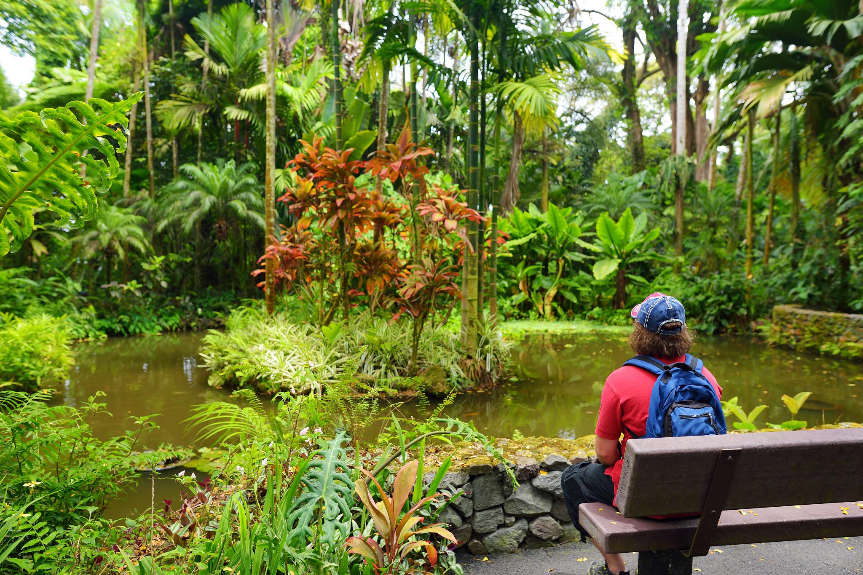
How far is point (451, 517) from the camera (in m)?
2.857
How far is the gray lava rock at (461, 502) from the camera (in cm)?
292.2
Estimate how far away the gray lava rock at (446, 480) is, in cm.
287.7
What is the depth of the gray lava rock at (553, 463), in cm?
309.4
